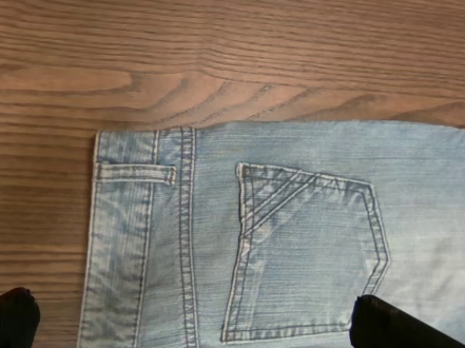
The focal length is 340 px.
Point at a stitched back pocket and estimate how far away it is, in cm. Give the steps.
Location: (312, 259)
Opposite edges: (301, 335), (316, 174)
Size in pixels = sqrt((316 - 301)^2 + (335 - 174)^2) = 162 px
Actual size: about 12.6 cm
Depth = focal length * actual size / size in pixels = 340 * 12.6 / 162 = 26.4 cm
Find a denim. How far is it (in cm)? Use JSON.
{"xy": [265, 220], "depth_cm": 25.8}
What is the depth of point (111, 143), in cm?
23.9
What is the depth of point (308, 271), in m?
0.265
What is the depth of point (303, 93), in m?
0.258
